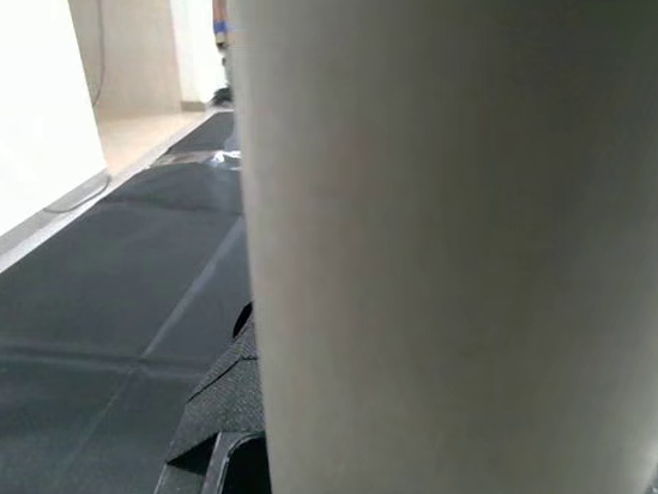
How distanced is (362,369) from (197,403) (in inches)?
1.04

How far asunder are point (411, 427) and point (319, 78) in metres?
0.04

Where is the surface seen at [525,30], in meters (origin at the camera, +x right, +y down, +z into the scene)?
(0.016, -0.017, 0.038)

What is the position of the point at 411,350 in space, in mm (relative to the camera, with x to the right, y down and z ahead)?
(9, 11, 51)

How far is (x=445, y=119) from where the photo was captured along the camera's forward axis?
4.1 centimetres

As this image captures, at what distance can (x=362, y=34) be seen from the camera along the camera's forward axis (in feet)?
0.13

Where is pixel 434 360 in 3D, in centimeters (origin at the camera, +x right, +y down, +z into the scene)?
(1.1, 1.2, 5.1)

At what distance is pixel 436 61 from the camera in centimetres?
4.0

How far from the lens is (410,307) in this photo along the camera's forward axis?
49 millimetres

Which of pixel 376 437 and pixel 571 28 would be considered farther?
pixel 376 437

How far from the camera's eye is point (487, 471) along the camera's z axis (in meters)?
0.06

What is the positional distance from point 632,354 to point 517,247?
1.9cm

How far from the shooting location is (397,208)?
4.5 cm

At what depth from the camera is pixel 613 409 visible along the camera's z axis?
0.173ft

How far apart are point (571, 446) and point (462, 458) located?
0.041 feet

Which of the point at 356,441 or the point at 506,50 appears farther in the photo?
the point at 356,441

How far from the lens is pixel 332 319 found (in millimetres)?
53

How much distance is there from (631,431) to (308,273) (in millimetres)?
41

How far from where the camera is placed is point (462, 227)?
4.5 cm

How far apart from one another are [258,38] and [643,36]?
3.3cm
